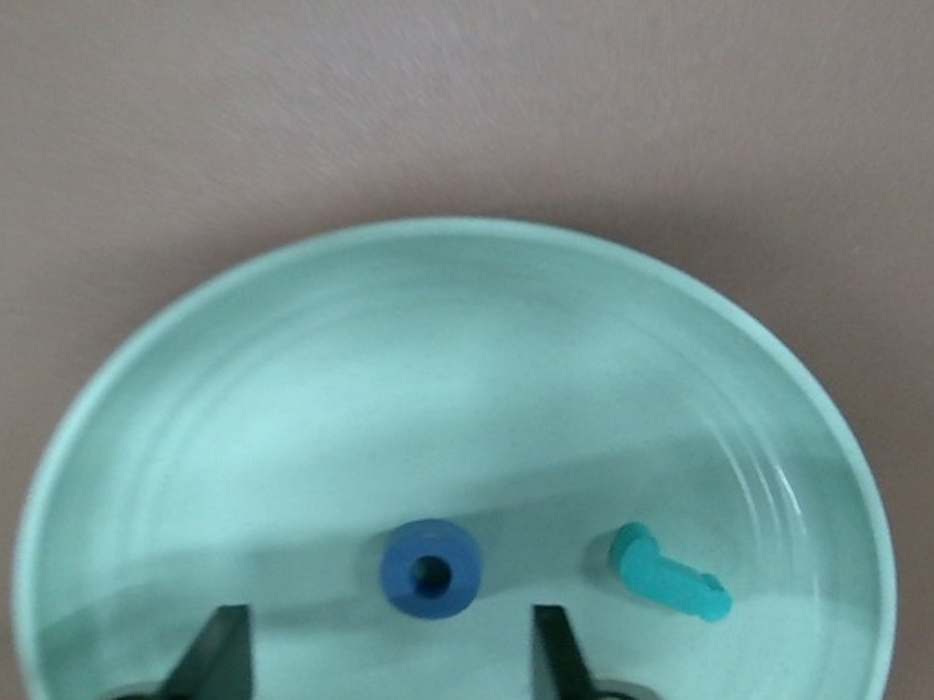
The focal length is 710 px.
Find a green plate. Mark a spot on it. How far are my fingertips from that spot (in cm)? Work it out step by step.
Where the fingertips would meet: at (390, 637), depth ≈ 16.4 cm
Green plate: at (174, 399), depth ≈ 16.1 cm
Forward = object depth - fingertip depth = 16.1 - 16.4 = -0.3 cm
Right of the fingertips ≈ -4.9 cm
Down from the fingertips ≈ -5.6 cm
Total distance = √(forward² + right² + down²) = √((-0.3)² + (-4.9)² + (-5.6)²) = 7.4 cm
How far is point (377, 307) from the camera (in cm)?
15.8
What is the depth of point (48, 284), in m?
0.166
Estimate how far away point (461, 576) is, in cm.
17.2
